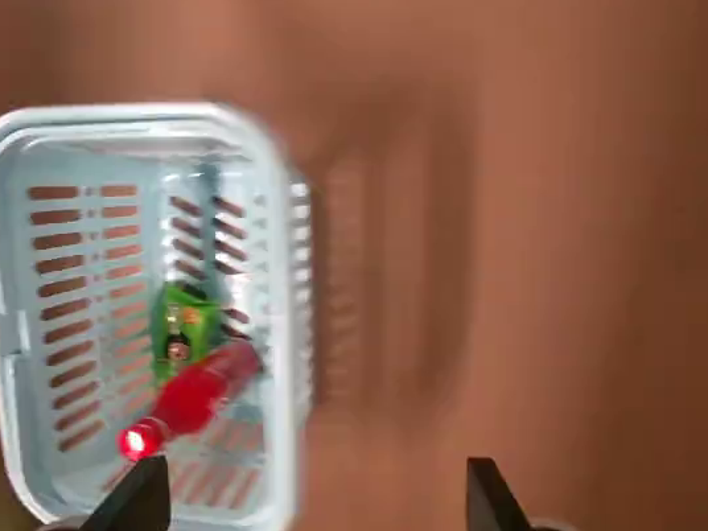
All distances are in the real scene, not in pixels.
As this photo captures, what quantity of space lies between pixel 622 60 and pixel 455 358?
29.4 cm

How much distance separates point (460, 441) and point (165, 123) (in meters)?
0.393

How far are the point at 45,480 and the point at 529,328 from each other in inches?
17.00

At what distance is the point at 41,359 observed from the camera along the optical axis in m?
0.396

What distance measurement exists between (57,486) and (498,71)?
19.85 inches

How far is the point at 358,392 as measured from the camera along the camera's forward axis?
0.516 meters

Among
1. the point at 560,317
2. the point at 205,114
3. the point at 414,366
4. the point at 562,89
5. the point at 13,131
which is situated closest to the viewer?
the point at 205,114

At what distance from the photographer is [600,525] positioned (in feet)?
1.612

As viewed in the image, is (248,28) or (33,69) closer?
(248,28)

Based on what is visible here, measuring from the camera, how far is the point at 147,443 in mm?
350

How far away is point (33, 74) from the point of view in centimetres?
52.7

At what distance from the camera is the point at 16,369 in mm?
378

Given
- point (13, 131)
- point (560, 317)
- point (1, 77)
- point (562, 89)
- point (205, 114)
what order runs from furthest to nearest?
point (1, 77)
point (560, 317)
point (562, 89)
point (13, 131)
point (205, 114)

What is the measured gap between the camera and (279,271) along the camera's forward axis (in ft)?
1.045

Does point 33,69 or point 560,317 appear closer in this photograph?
point 560,317

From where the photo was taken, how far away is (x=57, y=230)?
406mm

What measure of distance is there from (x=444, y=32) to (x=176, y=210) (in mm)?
305

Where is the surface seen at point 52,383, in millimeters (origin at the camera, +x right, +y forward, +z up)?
(-247, 410, -97)

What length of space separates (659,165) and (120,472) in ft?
1.747

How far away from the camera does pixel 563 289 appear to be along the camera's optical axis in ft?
1.517

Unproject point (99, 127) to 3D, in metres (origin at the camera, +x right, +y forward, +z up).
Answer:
(-0.165, 0.332, 0.089)

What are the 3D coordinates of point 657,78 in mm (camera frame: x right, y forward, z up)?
(247, 422, 152)

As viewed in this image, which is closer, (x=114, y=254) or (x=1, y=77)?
(x=114, y=254)
